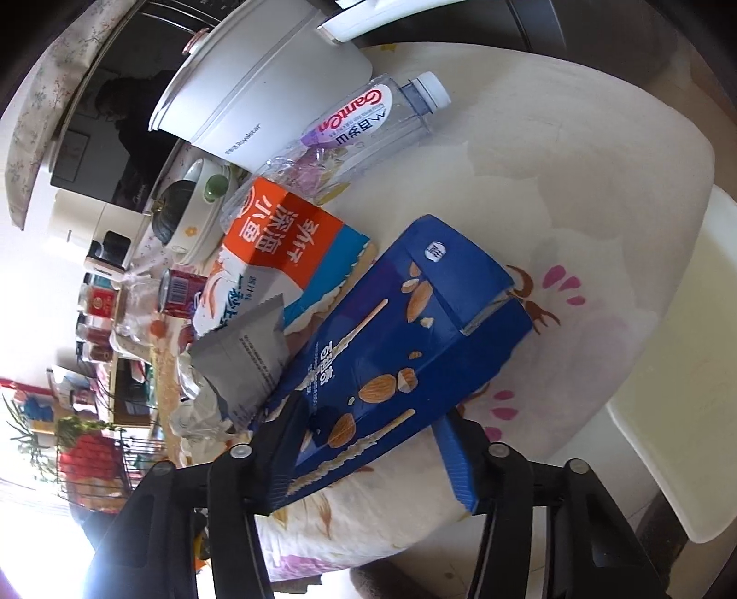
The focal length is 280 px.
Query: Is it more than 100 millimetres from the camera to pixel <271, 263>?
Result: yes
Query: Is it more than 200 millimetres from the camera to pixel <336, 477>?
Result: no
Query: Is it more than 350 millimetres from the camera to pixel <313, 108>?
Result: no
Query: Is it more than 400 millimetres from the camera to pixel <302, 242>?
Result: no
Query: Is it more than 72 millimetres from the camera to pixel <455, 400>?
Result: yes
Query: Is it more than 100 millimetres from the camera to pixel <377, 150>?
Result: yes
Query: For this image, determine the depth of pixel <353, 416>. [mm] A rough figure will do. Write numbers in words.
Result: ninety-nine millimetres
